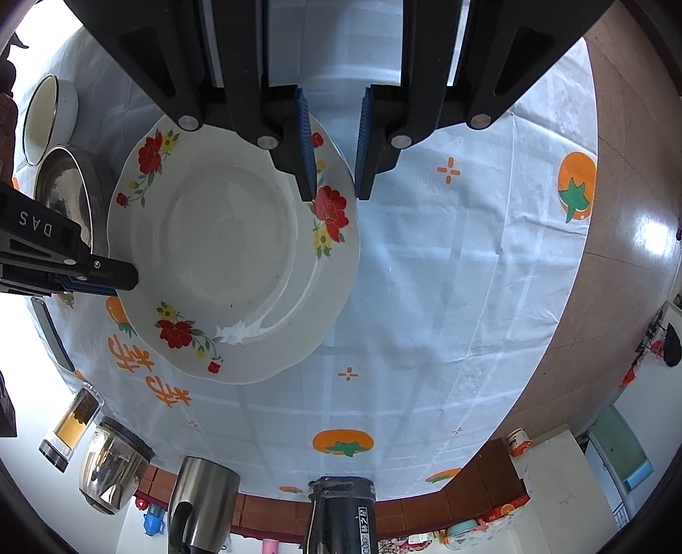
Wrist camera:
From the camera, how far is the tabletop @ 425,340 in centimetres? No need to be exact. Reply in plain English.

Roughly 25cm.

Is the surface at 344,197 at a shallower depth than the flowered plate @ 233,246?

Yes

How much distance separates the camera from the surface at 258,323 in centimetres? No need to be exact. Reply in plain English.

Depth: 15cm.

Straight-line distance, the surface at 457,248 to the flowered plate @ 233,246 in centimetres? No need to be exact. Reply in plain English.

Around 18cm, point to point.

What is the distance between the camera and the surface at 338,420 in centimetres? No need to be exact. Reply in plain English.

Approximately 29cm.

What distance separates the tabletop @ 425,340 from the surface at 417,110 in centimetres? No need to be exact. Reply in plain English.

About 23cm, straight-line.

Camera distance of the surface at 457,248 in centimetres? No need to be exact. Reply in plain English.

Its depth is about 21cm.

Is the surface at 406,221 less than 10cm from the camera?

No

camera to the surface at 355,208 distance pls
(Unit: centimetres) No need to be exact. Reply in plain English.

It's 12cm away.

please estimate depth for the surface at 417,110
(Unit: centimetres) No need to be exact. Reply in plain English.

6cm, roughly.

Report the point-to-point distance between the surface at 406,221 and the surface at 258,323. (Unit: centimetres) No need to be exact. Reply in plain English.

Close to 13cm.

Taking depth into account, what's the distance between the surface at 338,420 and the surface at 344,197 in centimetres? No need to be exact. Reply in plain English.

Just about 29cm.

